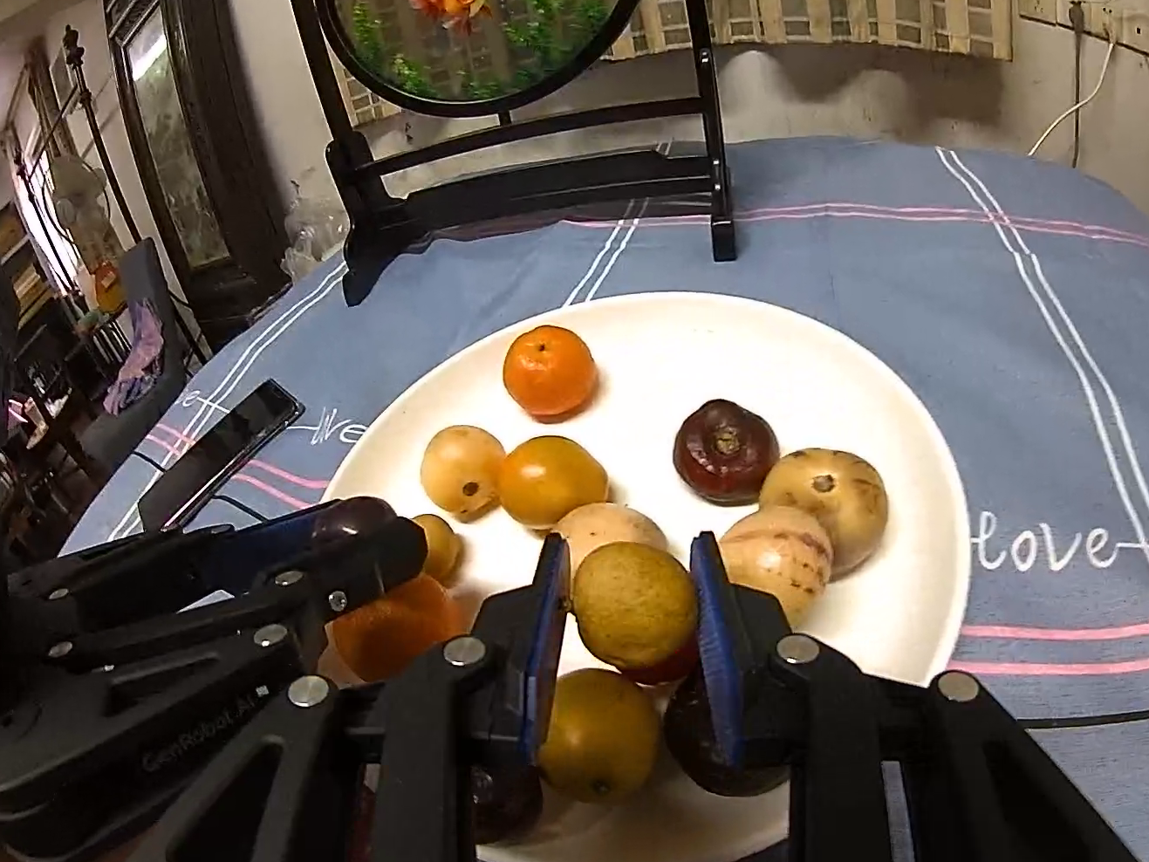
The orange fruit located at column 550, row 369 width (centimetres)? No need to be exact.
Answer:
4cm.
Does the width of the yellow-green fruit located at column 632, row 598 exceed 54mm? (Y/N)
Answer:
N.
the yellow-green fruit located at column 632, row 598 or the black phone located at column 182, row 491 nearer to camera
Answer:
The yellow-green fruit.
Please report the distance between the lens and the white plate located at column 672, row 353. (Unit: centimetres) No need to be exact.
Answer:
26cm.
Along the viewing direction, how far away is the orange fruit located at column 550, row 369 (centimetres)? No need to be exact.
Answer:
24cm.
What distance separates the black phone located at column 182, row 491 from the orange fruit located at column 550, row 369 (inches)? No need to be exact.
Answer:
11in.
